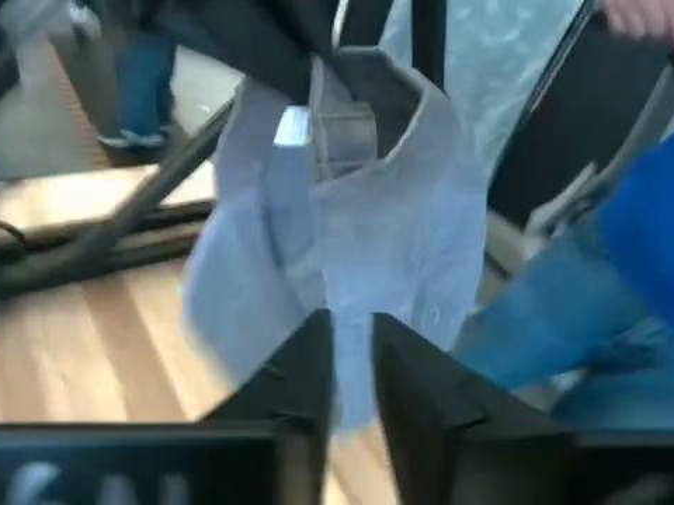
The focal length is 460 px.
**Question:** What distance separates the point at x=391, y=393 from the camera?
**Answer:** approximately 8.8 cm

**Question:** I'd like the distance from the camera to the point at x=104, y=277.
**Answer:** approximately 50.4 cm

**Question:** In this picture, how far from the camera is the point at x=608, y=271?
**Answer:** approximately 66.9 cm

**Question:** Guess how far the point at x=256, y=122 is from the lens.
**Answer:** approximately 15.5 cm

**Question:** distance from camera to the point at x=223, y=407?
**Answer:** approximately 6.2 cm

